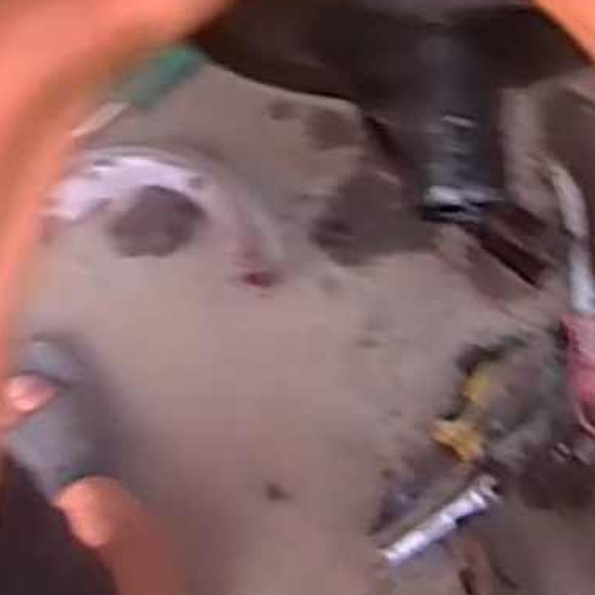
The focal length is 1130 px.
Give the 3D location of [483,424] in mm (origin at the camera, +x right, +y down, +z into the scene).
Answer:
(144, 98, 864)

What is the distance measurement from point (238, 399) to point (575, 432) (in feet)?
0.87

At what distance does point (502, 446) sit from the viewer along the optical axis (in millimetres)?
882

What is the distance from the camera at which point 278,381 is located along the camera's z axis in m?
0.88

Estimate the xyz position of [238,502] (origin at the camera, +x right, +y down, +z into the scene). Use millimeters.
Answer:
(-46, 160, 876)

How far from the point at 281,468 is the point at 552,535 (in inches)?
8.69

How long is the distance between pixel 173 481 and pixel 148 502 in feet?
0.08

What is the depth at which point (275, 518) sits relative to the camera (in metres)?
0.88

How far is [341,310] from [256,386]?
9.0cm

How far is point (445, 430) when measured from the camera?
34.07 inches

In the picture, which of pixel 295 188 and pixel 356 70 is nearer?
pixel 356 70

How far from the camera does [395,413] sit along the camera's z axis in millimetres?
888

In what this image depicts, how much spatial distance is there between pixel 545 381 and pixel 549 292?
70 millimetres

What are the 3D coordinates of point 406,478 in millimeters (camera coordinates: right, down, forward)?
(86, 142, 878)

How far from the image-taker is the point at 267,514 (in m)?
0.88

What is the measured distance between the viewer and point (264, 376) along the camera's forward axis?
0.88 meters

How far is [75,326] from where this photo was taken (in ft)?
2.88

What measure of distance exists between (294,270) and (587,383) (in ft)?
0.80

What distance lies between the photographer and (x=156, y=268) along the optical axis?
0.88 m

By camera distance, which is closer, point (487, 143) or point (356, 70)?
point (356, 70)
